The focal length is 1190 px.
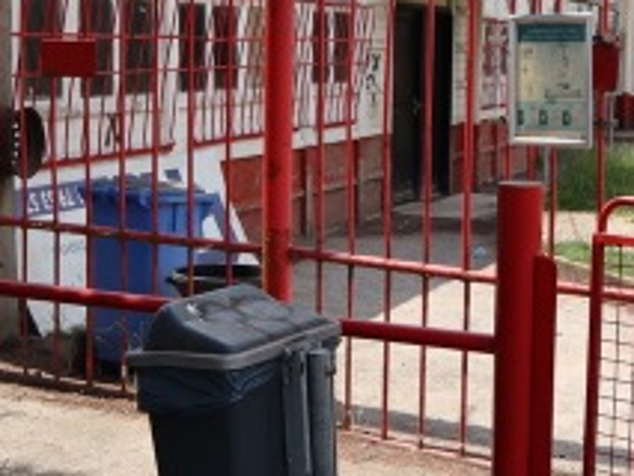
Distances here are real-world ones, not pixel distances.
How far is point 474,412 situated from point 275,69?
2.10 m

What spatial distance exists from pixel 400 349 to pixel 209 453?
4.04 m

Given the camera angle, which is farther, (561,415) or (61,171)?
(61,171)

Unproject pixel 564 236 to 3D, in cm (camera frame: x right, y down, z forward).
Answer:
(209, -1, 997)

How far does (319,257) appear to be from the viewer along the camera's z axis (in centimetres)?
479

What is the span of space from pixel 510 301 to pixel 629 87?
23.0 metres

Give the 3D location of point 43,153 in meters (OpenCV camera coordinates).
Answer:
(-1.42, -0.46, 6.59)

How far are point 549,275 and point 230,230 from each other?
4.14 meters

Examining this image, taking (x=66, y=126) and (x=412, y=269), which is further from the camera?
(x=66, y=126)

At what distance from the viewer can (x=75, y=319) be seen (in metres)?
7.12

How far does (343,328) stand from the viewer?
349 centimetres

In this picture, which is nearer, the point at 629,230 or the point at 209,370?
the point at 209,370

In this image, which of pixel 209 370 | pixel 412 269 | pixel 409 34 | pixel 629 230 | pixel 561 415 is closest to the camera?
pixel 209 370

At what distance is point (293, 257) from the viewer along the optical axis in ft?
16.2

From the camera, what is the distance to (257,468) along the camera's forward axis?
305 centimetres

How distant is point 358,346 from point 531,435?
3.99 m

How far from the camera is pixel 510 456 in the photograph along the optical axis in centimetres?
325

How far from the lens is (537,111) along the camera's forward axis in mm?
3840

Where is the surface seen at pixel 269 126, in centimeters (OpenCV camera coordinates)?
(-18, -44, 475)

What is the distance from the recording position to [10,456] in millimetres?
5084

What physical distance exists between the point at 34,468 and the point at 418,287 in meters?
4.11

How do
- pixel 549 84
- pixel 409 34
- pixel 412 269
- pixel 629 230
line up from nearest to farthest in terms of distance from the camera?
pixel 549 84 → pixel 412 269 → pixel 629 230 → pixel 409 34

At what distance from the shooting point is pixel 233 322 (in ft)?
10.0
